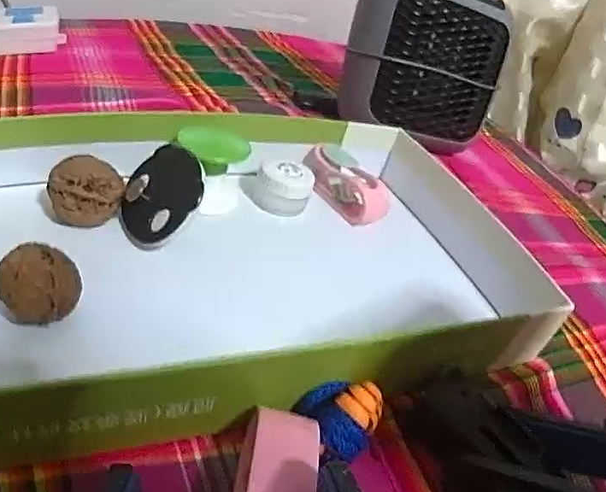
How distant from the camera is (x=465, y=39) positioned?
33.3cm

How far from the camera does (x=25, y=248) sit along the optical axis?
154 mm

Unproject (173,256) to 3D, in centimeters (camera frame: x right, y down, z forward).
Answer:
(-5.1, 0.4, 20.5)

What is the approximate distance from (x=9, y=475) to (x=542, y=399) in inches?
8.13

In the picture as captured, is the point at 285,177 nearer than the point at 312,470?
No

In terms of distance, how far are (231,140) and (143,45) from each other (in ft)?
0.842

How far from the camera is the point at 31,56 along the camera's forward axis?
357 mm

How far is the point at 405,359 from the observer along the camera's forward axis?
0.533ft

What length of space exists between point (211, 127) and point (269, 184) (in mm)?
38

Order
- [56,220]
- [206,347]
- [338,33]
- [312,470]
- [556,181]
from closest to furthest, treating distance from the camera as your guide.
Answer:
[312,470] < [206,347] < [56,220] < [556,181] < [338,33]

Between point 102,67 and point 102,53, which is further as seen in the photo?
point 102,53

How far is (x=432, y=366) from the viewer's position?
0.176 m

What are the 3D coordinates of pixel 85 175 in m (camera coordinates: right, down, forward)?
(-0.084, -0.030, 0.194)

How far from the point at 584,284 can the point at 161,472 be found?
0.947 ft

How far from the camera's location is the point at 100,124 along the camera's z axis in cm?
21.9

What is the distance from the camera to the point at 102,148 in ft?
0.737

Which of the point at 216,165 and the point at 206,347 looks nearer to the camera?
the point at 206,347

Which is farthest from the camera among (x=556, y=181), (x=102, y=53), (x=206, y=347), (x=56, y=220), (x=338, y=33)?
(x=338, y=33)

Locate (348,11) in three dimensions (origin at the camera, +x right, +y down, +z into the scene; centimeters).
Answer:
(6.8, -31.4, 65.3)

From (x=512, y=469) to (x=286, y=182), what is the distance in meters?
0.157

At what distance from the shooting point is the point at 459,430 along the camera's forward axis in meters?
0.153

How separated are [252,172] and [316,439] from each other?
0.541 feet

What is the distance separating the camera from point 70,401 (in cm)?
10.9
